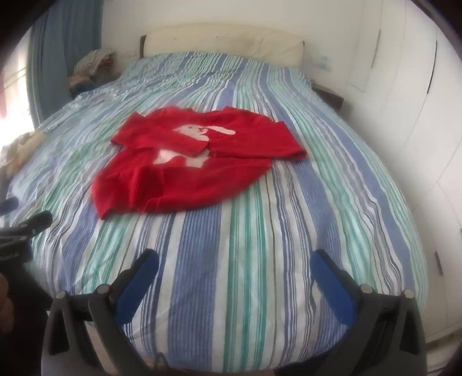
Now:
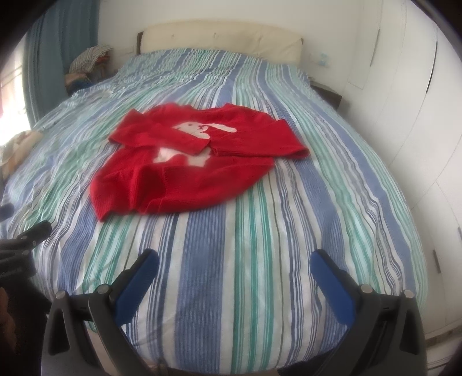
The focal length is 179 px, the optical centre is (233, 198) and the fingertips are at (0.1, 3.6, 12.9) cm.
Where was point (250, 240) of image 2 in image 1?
[244, 239]
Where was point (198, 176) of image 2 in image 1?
[196, 177]
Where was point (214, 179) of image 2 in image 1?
[211, 180]
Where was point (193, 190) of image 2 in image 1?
[191, 190]
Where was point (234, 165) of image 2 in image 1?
[231, 166]
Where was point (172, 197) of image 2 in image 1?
[170, 197]
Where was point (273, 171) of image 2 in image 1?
[269, 172]
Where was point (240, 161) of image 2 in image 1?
[238, 162]
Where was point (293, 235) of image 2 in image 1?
[287, 235]
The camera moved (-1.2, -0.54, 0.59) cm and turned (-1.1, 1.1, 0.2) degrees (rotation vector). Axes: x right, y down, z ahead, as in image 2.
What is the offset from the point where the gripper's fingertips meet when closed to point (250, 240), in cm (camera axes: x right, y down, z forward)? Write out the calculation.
In image 1: (244, 239)
Lens distortion: small
Without the rotation = (244, 239) rotated by (1.1, -1.1, -0.2) degrees = (241, 235)
Parallax in x = 241 - 250 = -9 px, too small to triangulate
Estimated depth: about 24.3 cm
Right of the camera = (x - centre x) * depth / focal length = (250 - 233) * 24.3 / 179 = 2.3 cm
Down from the camera = (y - centre y) * depth / focal length = (240 - 198) * 24.3 / 179 = 5.7 cm
Offset = (right, down, depth) - fingertips = (2.3, 5.7, 24.3) - (0.1, 3.6, 12.9) = (2.2, 2.1, 11.4) cm
Between the fingers? no
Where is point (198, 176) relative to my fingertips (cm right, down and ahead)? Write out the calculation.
In image 1: (196, 177)
Lens distortion: small
Without the rotation = (196, 177) rotated by (1.1, -1.1, -0.2) degrees = (192, 174)
Parallax in x = 192 - 198 = -6 px, too small to triangulate
Estimated depth: about 27.7 cm
Right of the camera = (x - centre x) * depth / focal length = (198 - 233) * 27.7 / 179 = -5.4 cm
Down from the camera = (y - centre y) * depth / focal length = (176 - 198) * 27.7 / 179 = -3.4 cm
Offset = (right, down, depth) - fingertips = (-5.4, -3.4, 27.7) - (0.1, 3.6, 12.9) = (-5.5, -7.0, 14.8) cm
Between the fingers? no
